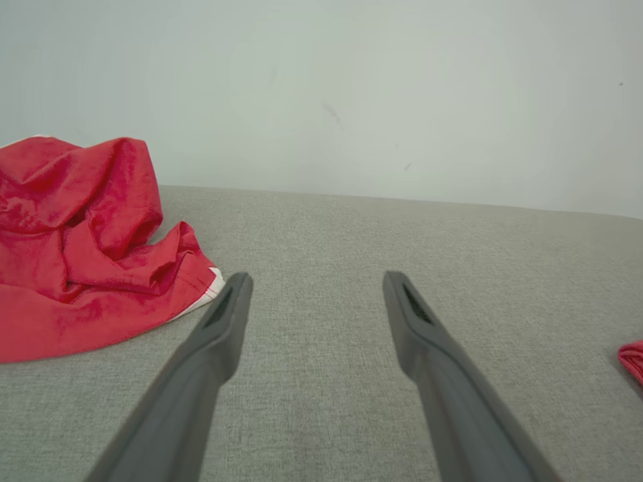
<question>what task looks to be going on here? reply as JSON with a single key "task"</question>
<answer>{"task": "handling or folding cloth"}</answer>
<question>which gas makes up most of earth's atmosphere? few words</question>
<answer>Nitrogen gas</answer>
<question>Along the viewing direction, how far away is the crumpled red garment at <41, 268>, in millimeters? Format: JSON</question>
<answer>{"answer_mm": 222}</answer>
<question>how far between the crumpled red garment at <41, 268> and pixel <234, 110>
[millimeters] Format: JSON</question>
<answer>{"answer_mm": 418}</answer>
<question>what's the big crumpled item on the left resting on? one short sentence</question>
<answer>The red cloth is resting on a gray fabric-like surface.</answer>
<question>Is pixel <234, 110> farther from the camera than pixel <363, 258>? Format: JSON</question>
<answer>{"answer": true}</answer>
<question>What is the depth value of pixel <311, 302>, in millimeters? Format: JSON</question>
<answer>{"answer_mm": 255}</answer>
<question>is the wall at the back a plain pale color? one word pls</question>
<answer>Yes</answer>
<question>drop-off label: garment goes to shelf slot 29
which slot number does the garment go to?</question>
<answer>Shelf slot 29</answer>
